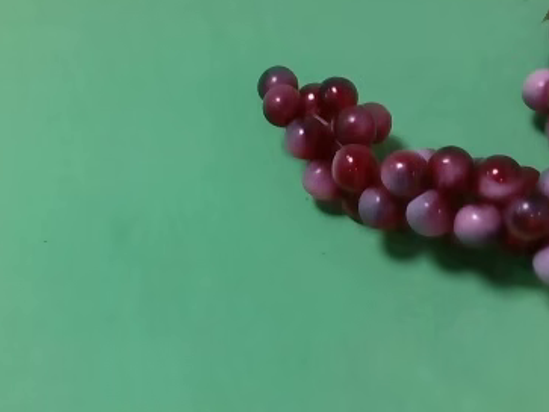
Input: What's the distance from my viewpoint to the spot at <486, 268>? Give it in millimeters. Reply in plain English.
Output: The spot at <486, 268> lies at roughly 351 millimeters from the camera.
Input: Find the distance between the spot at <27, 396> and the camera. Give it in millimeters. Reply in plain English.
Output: Measured from the camera, the spot at <27, 396> is 319 millimeters away.
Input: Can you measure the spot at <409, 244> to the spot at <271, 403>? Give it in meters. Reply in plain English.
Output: From the spot at <409, 244> to the spot at <271, 403> it is 0.086 meters.
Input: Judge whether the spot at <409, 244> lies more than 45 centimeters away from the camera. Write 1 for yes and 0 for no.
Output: 0
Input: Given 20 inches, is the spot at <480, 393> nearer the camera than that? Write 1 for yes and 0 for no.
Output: 1
